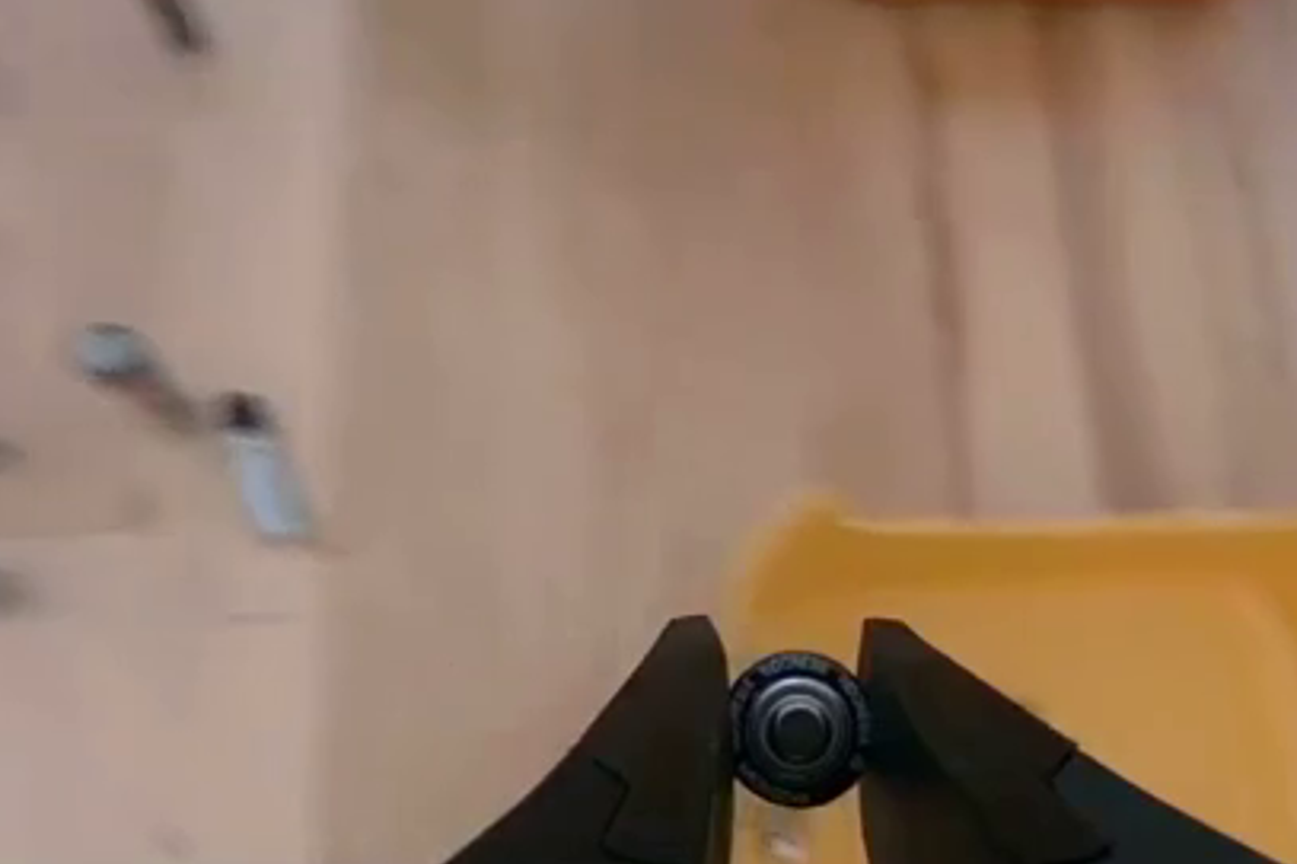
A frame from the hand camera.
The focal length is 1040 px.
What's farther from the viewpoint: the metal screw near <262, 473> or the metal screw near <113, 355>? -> metal screw near <262, 473>
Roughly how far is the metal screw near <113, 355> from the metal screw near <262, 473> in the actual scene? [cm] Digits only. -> 5
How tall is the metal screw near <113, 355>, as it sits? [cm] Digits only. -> 5
